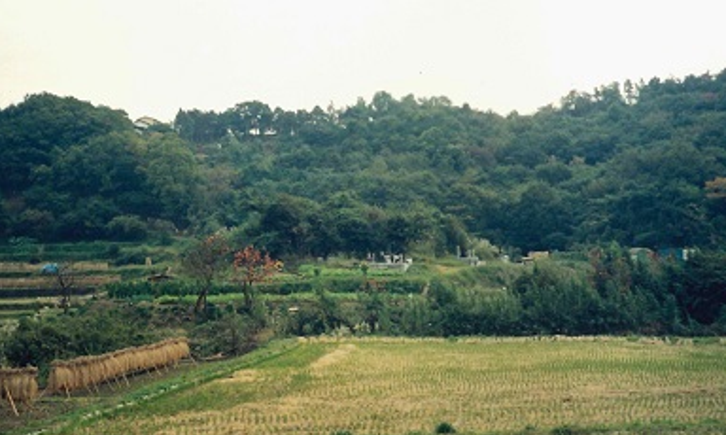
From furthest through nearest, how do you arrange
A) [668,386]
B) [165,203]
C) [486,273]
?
[165,203], [486,273], [668,386]

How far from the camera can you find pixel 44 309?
3777 cm

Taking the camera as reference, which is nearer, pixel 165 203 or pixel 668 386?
pixel 668 386

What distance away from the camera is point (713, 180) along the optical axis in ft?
201

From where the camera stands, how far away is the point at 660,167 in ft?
221

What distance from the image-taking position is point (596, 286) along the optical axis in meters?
43.3

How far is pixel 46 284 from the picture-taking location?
144 ft

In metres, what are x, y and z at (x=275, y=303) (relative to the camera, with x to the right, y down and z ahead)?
(-4.15, 4.06, 42.49)

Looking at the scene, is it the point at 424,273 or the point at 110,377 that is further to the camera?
the point at 424,273

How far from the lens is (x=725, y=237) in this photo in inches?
2184

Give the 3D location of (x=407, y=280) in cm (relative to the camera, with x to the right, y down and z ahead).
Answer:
(232, 334, 4760)

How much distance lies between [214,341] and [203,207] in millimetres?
34731

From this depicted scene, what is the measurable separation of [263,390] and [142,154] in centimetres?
4515

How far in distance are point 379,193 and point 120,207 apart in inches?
859

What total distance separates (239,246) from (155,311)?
14829 millimetres

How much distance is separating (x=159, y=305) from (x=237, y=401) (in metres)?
19.8

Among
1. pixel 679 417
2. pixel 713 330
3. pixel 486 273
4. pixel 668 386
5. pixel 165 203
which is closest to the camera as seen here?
pixel 679 417

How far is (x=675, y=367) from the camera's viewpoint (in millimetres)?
26622

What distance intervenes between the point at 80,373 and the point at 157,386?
219 centimetres

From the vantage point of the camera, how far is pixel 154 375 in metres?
28.4

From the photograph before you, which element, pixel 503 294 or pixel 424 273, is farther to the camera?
pixel 424 273

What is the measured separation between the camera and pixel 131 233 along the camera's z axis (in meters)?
58.0

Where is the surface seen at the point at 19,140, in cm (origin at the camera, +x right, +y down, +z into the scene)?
(-2530, -564, 6635)
